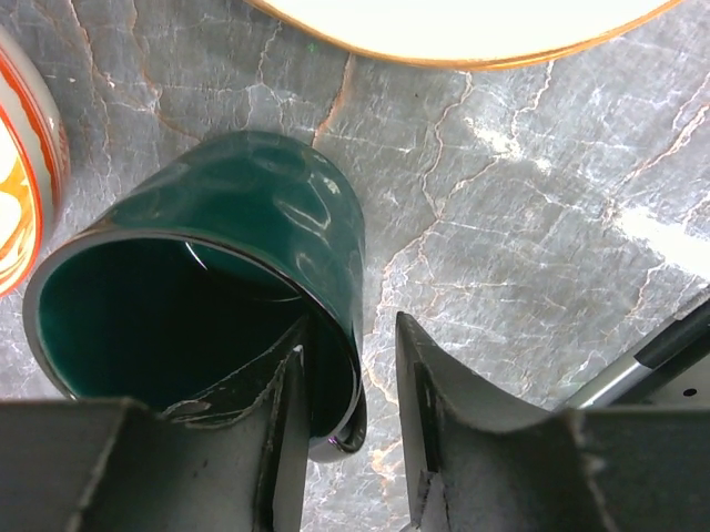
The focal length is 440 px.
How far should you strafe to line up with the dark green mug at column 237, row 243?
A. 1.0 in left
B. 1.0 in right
A
